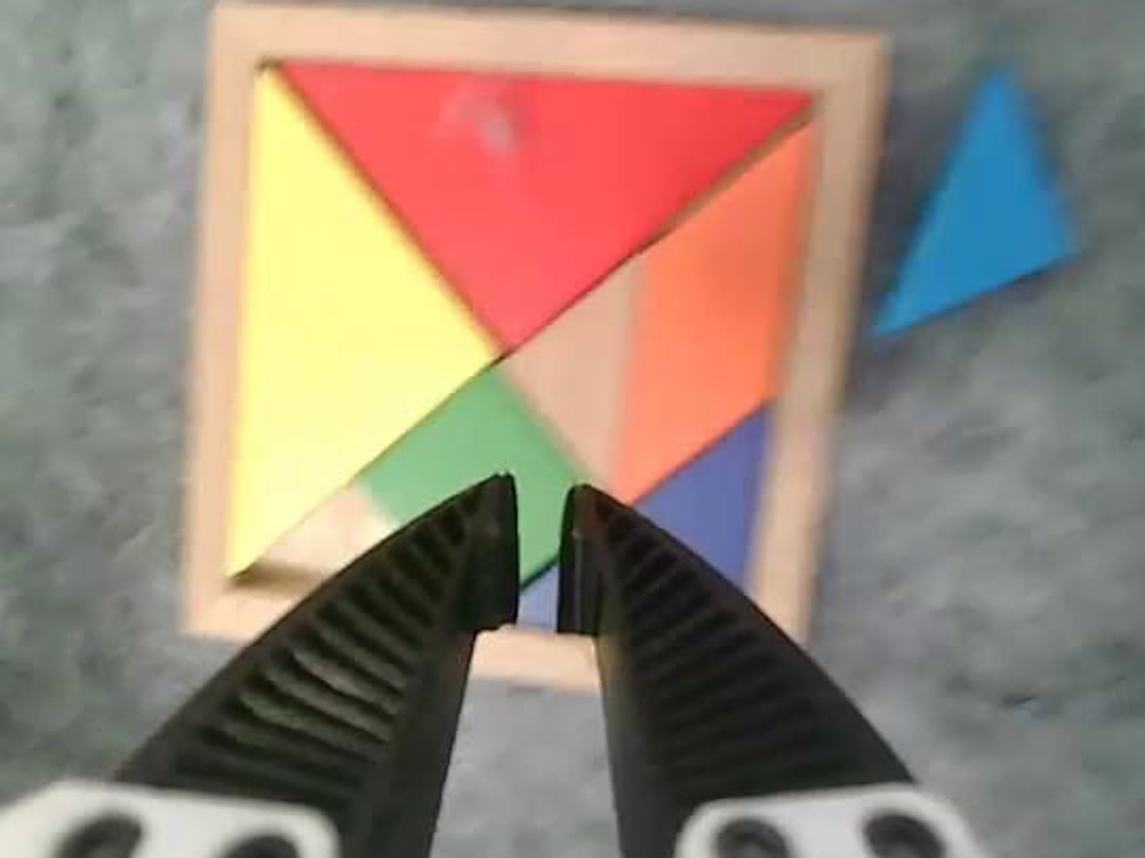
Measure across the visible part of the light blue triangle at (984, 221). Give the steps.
Actual size ~ 2.4 cm
Edges: (930, 198), (1064, 257)
Apparent size = sqrt((1064 - 930)**2 + (257 - 198)**2) = 146 px
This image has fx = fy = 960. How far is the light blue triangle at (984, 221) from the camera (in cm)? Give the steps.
Distance from the camera = focal length * actual size / apparent size = 960 * 2.4 / 146 = 15.8 cm
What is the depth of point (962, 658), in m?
0.178
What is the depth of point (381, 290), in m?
0.180
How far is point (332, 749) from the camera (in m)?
0.081
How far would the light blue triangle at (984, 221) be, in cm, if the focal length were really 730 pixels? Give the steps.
Distance from the camera = focal length * actual size / apparent size = 730 * 2.4 / 146 = 12.0 cm
